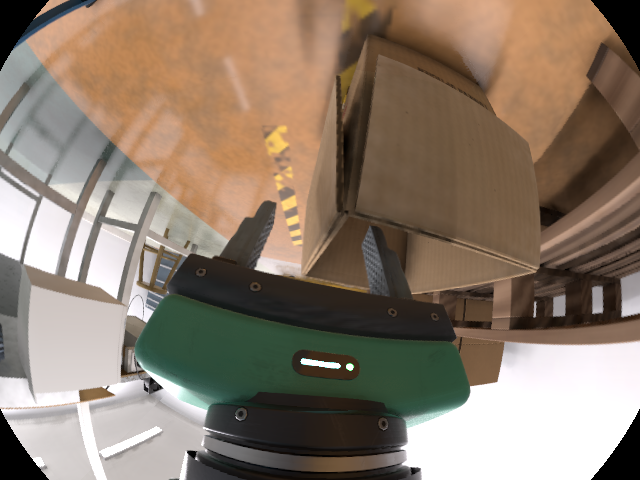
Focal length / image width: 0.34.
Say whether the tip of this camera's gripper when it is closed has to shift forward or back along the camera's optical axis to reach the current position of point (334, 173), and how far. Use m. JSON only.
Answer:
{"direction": "back", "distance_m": 0.069}

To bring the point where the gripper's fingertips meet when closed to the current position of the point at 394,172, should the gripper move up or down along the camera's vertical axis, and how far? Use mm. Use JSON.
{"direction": "up", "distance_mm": 17}

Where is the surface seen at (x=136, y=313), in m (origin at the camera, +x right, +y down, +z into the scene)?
(-2.915, 1.168, 2.460)

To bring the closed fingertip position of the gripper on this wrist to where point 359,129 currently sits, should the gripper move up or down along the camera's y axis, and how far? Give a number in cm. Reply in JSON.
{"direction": "up", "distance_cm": 4.4}

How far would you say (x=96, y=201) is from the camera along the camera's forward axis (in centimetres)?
97.4

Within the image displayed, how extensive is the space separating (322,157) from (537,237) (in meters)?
0.167

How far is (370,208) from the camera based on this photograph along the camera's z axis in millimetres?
82

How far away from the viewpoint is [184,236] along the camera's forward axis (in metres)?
1.361

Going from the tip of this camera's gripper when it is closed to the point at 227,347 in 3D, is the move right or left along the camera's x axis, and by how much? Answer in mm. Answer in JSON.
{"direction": "left", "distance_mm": 26}

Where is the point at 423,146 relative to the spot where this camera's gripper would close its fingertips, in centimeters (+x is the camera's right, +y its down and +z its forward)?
(4.8, -3.3, -7.5)

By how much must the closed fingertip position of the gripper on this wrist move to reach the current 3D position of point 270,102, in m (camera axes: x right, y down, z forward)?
(-0.074, -0.190, 0.107)

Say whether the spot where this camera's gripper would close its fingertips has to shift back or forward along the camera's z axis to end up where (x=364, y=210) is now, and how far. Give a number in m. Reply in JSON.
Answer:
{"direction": "back", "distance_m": 0.082}

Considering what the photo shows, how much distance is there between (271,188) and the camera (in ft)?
1.726

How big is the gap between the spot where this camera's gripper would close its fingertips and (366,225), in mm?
164

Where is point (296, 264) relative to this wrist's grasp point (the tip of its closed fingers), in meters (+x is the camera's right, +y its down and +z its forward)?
(-0.158, 0.175, 1.282)

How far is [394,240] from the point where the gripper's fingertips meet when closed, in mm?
187

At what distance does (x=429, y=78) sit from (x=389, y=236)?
9.44 inches

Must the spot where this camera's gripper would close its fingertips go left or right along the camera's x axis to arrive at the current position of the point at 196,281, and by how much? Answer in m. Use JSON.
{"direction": "left", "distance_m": 0.043}

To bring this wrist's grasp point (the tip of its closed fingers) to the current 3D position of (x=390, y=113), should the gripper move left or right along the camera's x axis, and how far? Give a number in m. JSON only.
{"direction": "right", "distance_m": 0.033}

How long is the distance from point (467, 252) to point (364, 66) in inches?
7.44
